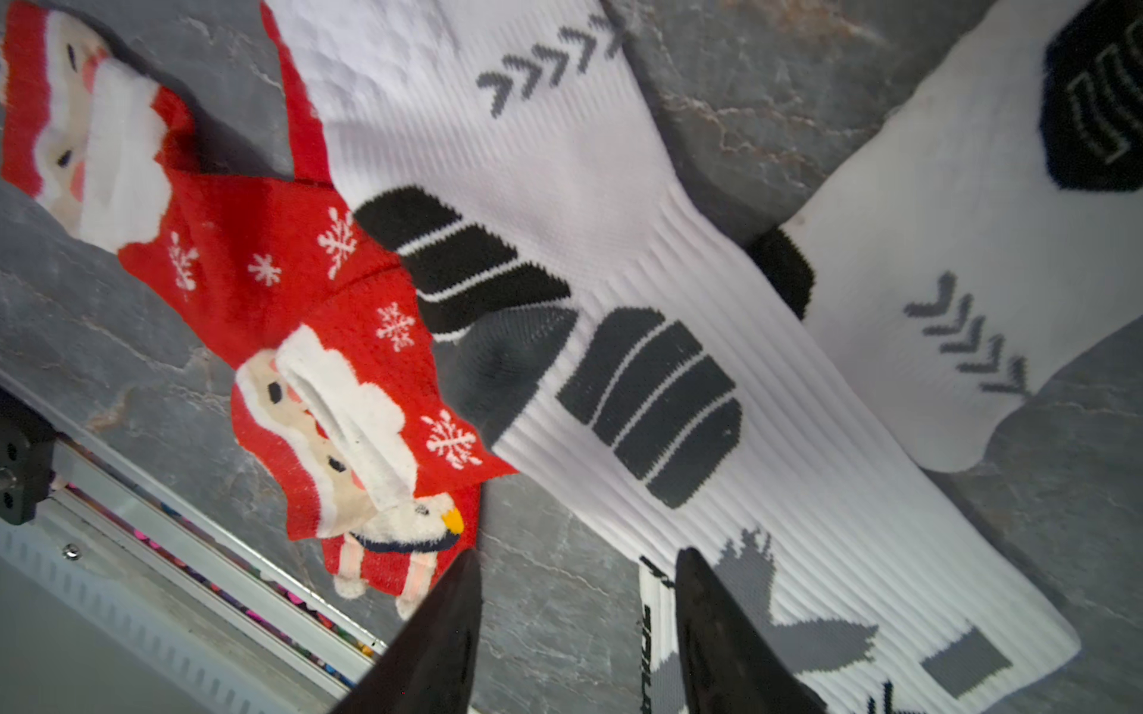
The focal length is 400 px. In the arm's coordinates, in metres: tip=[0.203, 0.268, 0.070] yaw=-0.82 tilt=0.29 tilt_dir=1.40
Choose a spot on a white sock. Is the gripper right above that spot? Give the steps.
White sock: pixel (581, 284)
Spot straight below the gripper: (591, 509)
Gap right in the image ≈ -0.005 m
Gap up in the image ≈ 0.061 m
Image right, in the arm's axes = (cos(yaw), sin(yaw)) = (cos(-0.82), sin(-0.82)) = (0.682, -0.731)
Image up, in the arm's axes = (-sin(yaw), cos(yaw)) = (0.731, 0.682)
Move = gap right * image right + gap up * image up = -0.005 * (0.682, -0.731) + 0.061 * (0.731, 0.682) = (0.041, 0.045) m
New position = tip + move = (0.203, 0.268) + (0.041, 0.045) = (0.244, 0.313) m
Length of the move = sqrt(0.041^2 + 0.045^2) = 0.061 m
Lined up (within 0.02 m)? 0.061 >= 0.02, so no
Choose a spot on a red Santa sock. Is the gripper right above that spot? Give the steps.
Red Santa sock: pixel (256, 254)
Spot straight below the gripper: (591, 509)
Gap right in the image ≈ -0.134 m
Gap up in the image ≈ 0.068 m
Image right, in the arm's axes = (cos(yaw), sin(yaw)) = (cos(-0.82), sin(-0.82)) = (0.682, -0.731)
Image up, in the arm's axes = (-sin(yaw), cos(yaw)) = (0.731, 0.682)
Move = gap right * image right + gap up * image up = -0.134 * (0.682, -0.731) + 0.068 * (0.731, 0.682) = (-0.042, 0.144) m
New position = tip + move = (0.203, 0.268) + (-0.042, 0.144) = (0.161, 0.412) m
Length of the move = sqrt((-0.042)^2 + 0.144^2) = 0.150 m
Lined up (within 0.02 m)? 0.150 >= 0.02, so no
